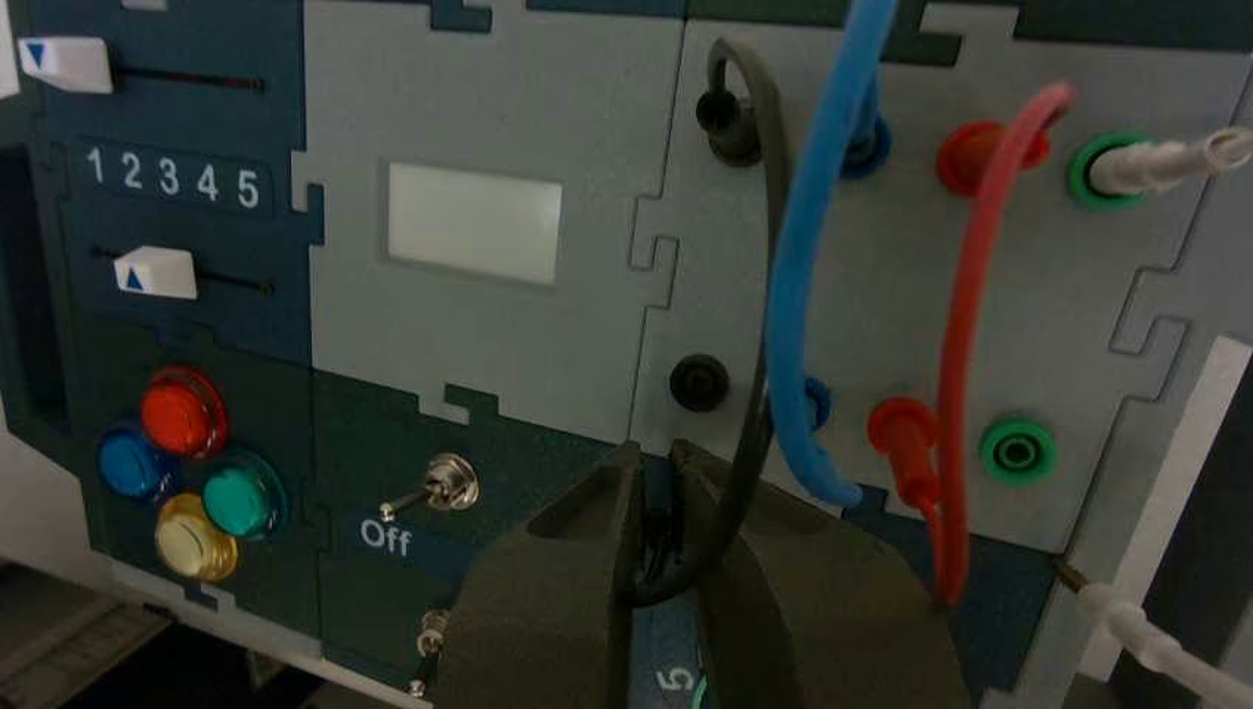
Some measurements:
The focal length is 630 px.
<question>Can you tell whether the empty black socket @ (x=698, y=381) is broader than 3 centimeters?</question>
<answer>Nope</answer>
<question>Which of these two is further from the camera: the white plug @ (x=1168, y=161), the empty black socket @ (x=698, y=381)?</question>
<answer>That's the empty black socket.</answer>
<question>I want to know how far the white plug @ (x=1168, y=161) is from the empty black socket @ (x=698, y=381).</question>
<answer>Around 9.0 centimeters, point to point.</answer>
